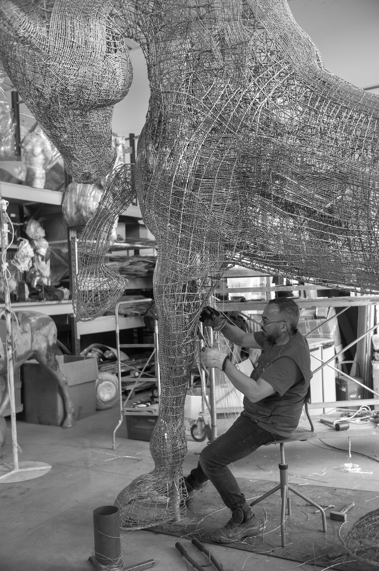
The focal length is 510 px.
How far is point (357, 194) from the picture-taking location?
173 centimetres

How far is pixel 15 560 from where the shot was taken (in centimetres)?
225

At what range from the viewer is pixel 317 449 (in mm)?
3916

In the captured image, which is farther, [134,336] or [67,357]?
[134,336]

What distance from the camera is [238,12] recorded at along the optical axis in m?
1.88

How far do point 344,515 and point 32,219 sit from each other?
4445 millimetres

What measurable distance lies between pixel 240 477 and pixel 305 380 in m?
1.18

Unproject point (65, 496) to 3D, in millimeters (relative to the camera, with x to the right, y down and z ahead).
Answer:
(-736, 1246, 3031)

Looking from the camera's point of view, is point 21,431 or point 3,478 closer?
point 3,478

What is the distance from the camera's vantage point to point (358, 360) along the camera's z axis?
5.33 metres

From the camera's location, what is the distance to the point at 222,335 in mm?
3109

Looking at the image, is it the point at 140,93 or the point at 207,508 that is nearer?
the point at 207,508

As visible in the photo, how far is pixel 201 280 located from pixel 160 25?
0.98m

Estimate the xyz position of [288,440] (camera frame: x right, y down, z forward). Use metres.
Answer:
(0.48, 0.75, 2.48)

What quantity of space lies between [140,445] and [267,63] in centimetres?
316

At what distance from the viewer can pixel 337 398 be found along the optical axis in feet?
16.6

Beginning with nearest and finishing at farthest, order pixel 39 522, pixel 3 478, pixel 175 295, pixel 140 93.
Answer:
1. pixel 175 295
2. pixel 39 522
3. pixel 3 478
4. pixel 140 93

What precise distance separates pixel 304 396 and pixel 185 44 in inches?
61.9

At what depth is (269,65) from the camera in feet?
6.03

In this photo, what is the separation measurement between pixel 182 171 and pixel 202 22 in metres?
0.56

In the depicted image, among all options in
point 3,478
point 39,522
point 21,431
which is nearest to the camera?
point 39,522

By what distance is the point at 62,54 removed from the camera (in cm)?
172

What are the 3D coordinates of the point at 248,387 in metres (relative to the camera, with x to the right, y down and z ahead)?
(0.25, 0.43, 2.14)
